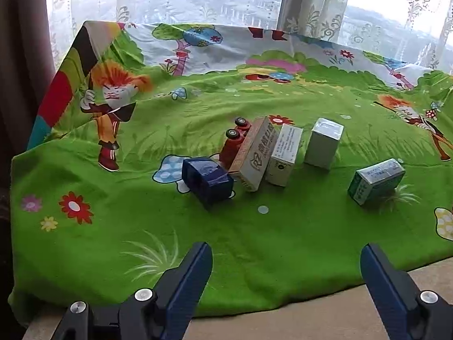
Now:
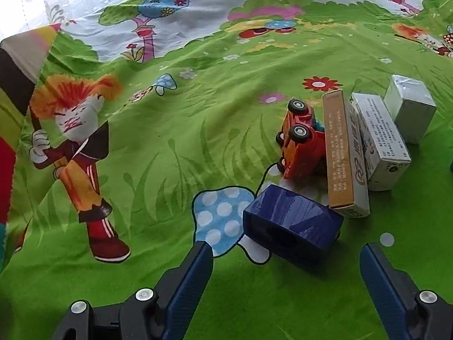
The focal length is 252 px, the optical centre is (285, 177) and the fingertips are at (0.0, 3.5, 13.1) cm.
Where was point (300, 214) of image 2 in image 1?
[209, 168]
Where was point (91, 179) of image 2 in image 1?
[113, 128]
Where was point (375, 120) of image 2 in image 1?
[285, 139]
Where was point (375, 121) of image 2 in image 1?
[284, 140]
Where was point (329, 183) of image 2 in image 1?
[234, 160]
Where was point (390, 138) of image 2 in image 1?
[288, 149]
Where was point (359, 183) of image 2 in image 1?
[253, 167]
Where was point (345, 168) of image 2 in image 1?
[244, 154]
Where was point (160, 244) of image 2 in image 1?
[137, 170]
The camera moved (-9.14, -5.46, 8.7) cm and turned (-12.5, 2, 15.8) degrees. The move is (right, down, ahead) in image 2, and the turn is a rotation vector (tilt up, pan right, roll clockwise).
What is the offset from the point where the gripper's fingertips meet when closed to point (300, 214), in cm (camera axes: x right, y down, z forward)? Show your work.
Same point in image 1: (209, 168)
Lens distortion: small
Corrected for the turn = (209, 168) rotated by (12.5, -2, -15.8) degrees = (190, 135)
Shift in x = 190 - 300 = -110 px
Pixels from centre = 190 - 285 = -95 px
Depth = (focal length × move right - pixels from centre × move ahead) / shift = (252 × (-9.14) - (-95) × 8.7) / (-110) = (-2303.28 - (-826.5)) / (-110) = -1476.78 / (-110) = 13.4 cm
Right of the camera = (x - centre x) × depth / focal length = (300 - 285) × 13.4 / 252 = 0.8 cm
Down from the camera = (y - centre y) × depth / focal length = (214 - 177) × 13.4 / 252 = 2.0 cm
Offset = (right, down, depth) - fingertips = (0.8, 2.0, 13.4) - (0.0, 3.5, 13.1) = (0.8, -1.5, 0.3) cm
Between the fingers? maybe
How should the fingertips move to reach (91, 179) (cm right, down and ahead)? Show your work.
Same point in image 1: (113, 128)
Lens distortion: noticeable, but triangulation still works here
Corrected for the turn = (113, 128) rotated by (12.5, -2, -15.8) degrees = (76, 122)
Shift in y = 122 - 179 = -57 px
Pixels from centre = 122 - 177 = -55 px
Depth = (focal length × move down - pixels from centre × move ahead) / shift = (252 × (-5.46) - (-55) × 8.7) / (-57) = (-1375.92 - (-478.5)) / (-57) = -897.42 / (-57) = 15.7 cm
Right of the camera ≈ -15.5 cm
Down from the camera ≈ 0.2 cm
Offset = (right, down, depth) - fingertips = (-15.5, 0.2, 15.7) - (0.0, 3.5, 13.1) = (-15.5, -3.3, 2.6) cm
Between the fingers? no
